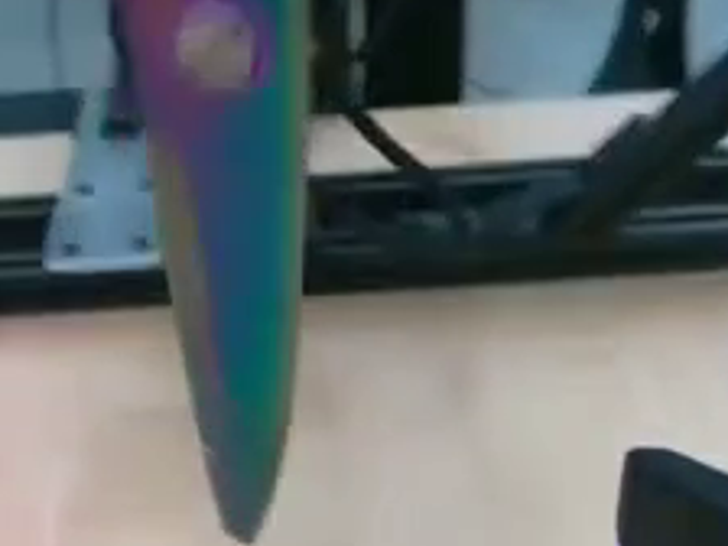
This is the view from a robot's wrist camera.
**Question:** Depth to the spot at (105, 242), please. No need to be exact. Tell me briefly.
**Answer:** I'd say 452 mm.

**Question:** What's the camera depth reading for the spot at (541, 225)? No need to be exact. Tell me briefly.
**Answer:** I'd estimate 454 mm.

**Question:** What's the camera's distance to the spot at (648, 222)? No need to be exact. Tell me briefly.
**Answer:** The camera is 466 mm from the spot at (648, 222).

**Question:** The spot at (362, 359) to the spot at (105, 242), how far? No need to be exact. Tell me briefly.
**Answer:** About 128 mm apart.

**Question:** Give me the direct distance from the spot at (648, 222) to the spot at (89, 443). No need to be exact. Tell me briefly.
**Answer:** I get 251 mm.

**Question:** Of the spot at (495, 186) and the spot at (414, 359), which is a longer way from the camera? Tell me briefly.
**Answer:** The spot at (495, 186) is deeper.

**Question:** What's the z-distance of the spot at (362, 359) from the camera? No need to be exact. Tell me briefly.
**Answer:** Close to 412 mm.

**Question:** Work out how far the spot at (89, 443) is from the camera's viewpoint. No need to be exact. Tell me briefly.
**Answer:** 369 mm or so.

